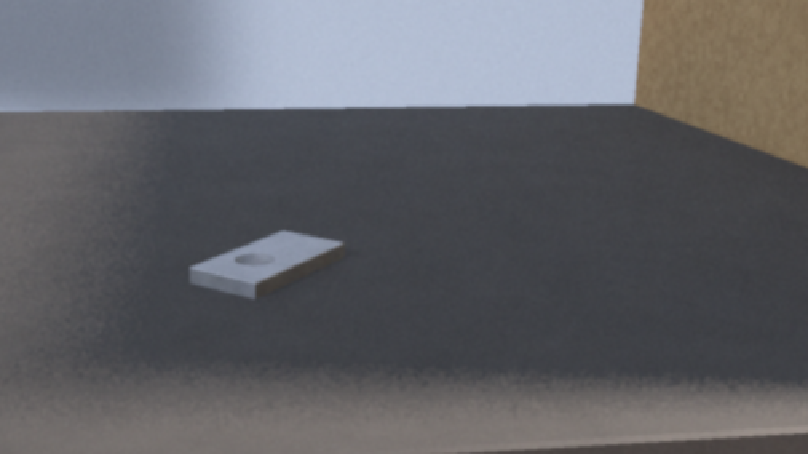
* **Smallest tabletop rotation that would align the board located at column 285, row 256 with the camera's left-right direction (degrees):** 61
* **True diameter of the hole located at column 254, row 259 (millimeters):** 24
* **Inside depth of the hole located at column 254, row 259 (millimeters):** 4
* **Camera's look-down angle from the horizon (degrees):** 16
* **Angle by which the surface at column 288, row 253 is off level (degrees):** 0
